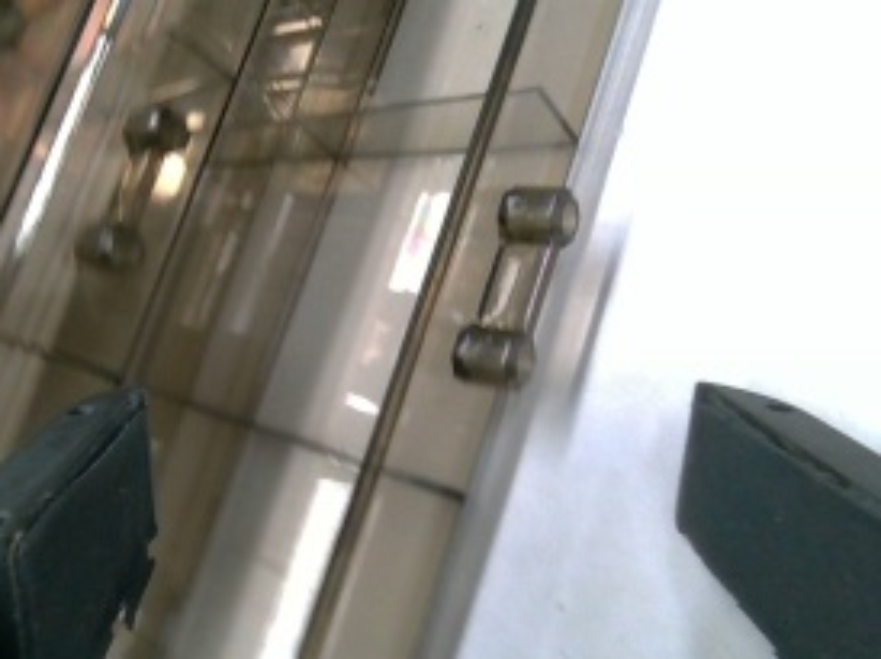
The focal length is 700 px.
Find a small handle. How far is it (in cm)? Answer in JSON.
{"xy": [538, 213], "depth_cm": 11.6}
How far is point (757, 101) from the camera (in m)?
0.118
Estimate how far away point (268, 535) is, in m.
0.159
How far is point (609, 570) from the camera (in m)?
0.110
